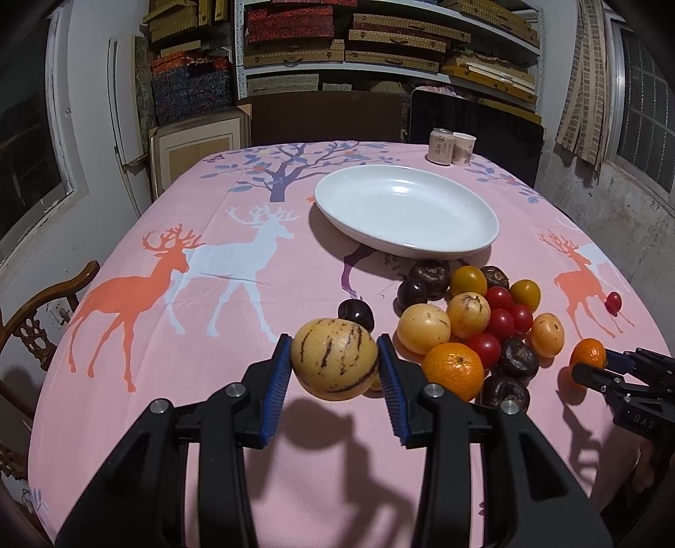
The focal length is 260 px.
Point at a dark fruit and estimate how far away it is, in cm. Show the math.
Location: (355, 311)
Opposite edges: (340, 304), (374, 320)
Span in pixels = √((374 − 340)² + (320 − 304)²) = 38 px
Physical span ≈ 3.0 cm
Depth = focal length × physical span / span in pixels = 260 × 3.0 / 38 = 20.5 cm
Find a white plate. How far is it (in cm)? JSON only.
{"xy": [406, 212], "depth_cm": 35.4}
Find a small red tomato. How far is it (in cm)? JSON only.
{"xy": [486, 345], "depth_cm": 17.0}
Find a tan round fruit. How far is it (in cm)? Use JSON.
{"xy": [333, 354], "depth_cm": 10.2}
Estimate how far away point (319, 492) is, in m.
0.115
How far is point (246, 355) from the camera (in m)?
0.188
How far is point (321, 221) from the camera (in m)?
0.342
